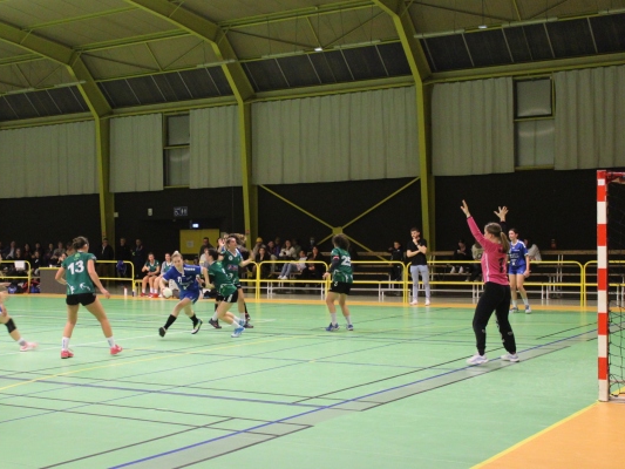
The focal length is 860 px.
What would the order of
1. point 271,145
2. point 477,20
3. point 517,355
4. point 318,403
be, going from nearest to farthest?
point 318,403 < point 517,355 < point 477,20 < point 271,145

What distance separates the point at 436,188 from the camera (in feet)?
103

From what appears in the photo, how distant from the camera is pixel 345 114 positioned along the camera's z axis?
107 ft

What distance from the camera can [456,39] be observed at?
1165 inches

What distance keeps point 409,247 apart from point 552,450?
62.7ft

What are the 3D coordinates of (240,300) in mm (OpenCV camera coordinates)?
(-1514, 1402, 18237)

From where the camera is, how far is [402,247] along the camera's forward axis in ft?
105

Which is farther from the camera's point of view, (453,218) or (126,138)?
(126,138)

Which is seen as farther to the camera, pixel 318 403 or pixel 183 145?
pixel 183 145

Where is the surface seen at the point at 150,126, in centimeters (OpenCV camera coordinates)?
(-691, -463, 3664)

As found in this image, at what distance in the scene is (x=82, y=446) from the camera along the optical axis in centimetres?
750

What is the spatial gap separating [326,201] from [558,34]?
412 inches

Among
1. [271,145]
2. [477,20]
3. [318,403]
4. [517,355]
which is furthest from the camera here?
[271,145]

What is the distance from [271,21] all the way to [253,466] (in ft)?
84.6

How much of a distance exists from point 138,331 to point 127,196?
20168mm

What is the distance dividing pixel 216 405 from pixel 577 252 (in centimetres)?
2100

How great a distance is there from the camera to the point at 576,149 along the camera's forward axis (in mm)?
29288

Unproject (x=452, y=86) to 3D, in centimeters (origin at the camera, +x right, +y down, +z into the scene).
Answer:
(493, -525, 3077)

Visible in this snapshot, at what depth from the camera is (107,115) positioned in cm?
3744

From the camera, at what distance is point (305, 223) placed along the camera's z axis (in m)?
34.0

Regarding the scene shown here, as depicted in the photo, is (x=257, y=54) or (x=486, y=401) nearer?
(x=486, y=401)

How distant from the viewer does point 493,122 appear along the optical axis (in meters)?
30.4

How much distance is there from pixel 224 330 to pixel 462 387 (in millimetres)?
8513
